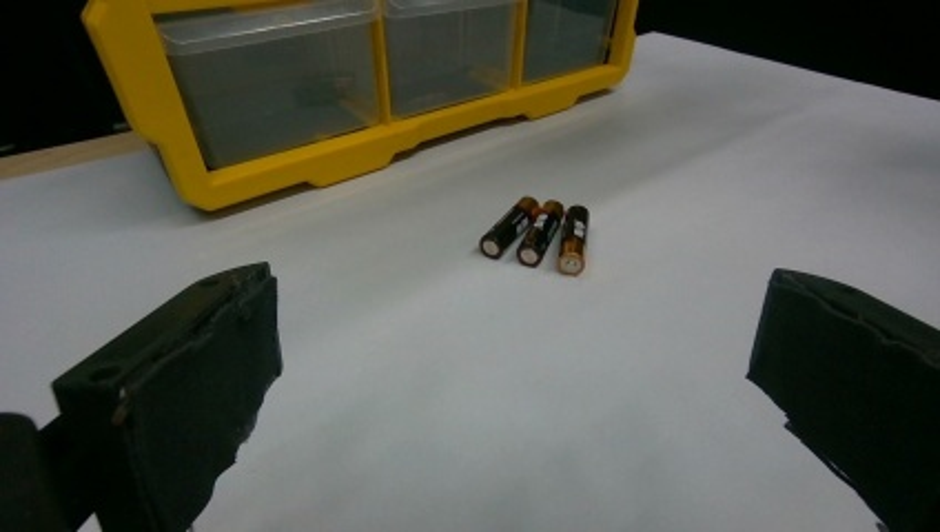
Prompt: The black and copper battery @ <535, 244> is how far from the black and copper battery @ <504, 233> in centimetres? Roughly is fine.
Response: 2 centimetres

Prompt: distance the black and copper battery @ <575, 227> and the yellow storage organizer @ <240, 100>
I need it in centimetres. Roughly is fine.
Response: 20 centimetres

